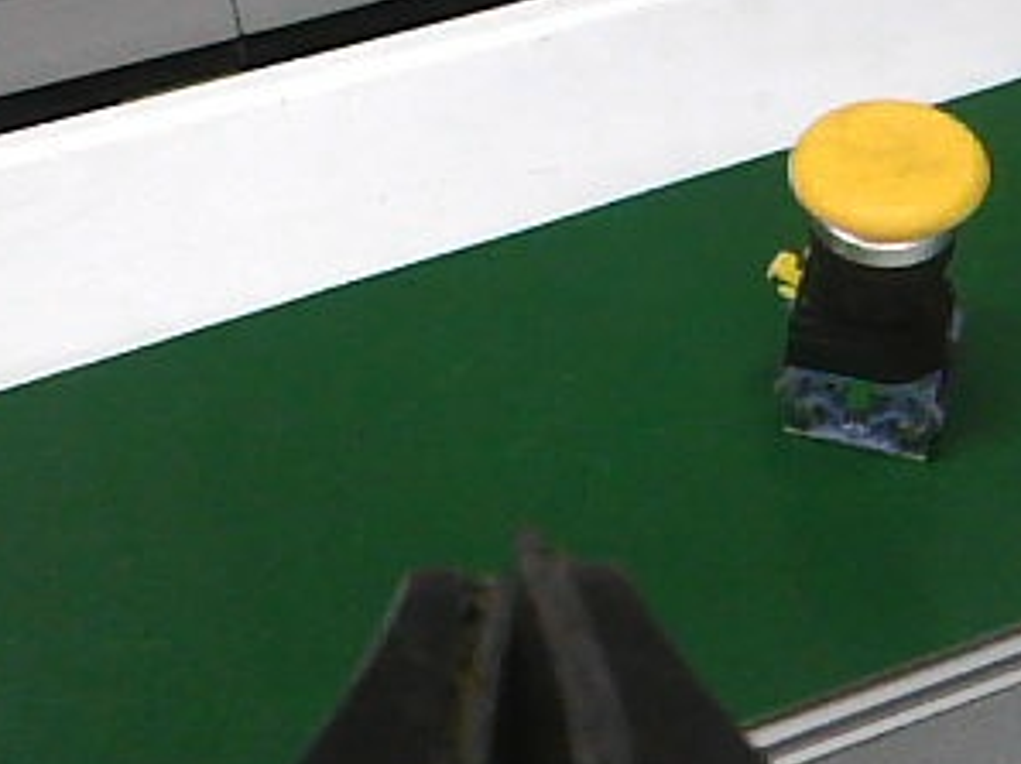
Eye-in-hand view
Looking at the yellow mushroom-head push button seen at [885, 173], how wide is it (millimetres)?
Best guess: 32 millimetres.
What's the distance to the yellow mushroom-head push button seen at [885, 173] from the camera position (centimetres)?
32 centimetres.
